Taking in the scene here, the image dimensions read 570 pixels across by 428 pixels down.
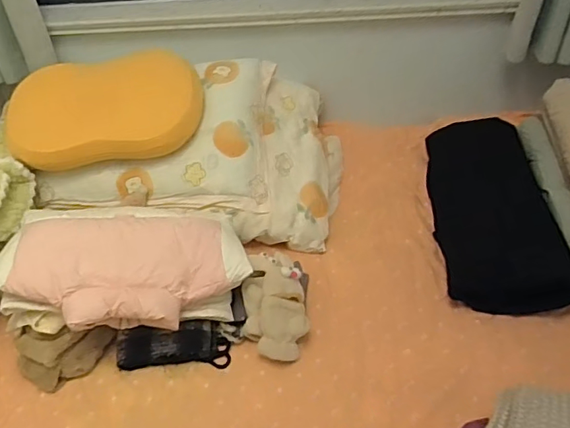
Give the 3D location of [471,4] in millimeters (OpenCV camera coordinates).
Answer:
(481, -541, 1334)

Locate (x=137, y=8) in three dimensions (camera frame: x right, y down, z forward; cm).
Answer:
(-41.5, -57.9, 138.1)

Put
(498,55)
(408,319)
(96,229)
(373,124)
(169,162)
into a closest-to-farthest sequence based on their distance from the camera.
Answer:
(96,229) < (408,319) < (169,162) < (498,55) < (373,124)

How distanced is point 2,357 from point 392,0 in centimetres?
132.3

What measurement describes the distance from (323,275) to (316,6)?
71.5 cm

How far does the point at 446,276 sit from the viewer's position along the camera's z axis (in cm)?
118.4

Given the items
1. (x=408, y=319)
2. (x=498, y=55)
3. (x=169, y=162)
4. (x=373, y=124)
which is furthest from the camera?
(x=373, y=124)

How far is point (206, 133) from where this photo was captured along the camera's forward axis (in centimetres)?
123.9

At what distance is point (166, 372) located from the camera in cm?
106.0

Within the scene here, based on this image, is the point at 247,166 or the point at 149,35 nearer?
the point at 247,166

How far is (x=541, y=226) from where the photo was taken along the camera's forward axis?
3.959ft

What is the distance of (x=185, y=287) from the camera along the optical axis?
3.387 feet

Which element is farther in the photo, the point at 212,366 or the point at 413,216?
the point at 413,216

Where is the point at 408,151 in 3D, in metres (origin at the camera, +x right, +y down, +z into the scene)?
(0.358, -0.181, 1.485)

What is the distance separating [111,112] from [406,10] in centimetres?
82.8

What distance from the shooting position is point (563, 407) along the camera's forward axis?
2.510ft

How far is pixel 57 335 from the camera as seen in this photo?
985 mm

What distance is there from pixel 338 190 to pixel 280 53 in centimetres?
43.5

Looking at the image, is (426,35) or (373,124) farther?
(373,124)

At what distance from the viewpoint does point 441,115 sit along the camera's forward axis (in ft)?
5.08

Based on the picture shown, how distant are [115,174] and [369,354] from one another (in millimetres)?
750

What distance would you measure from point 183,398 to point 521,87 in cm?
119.5

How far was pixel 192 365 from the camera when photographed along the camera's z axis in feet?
3.52
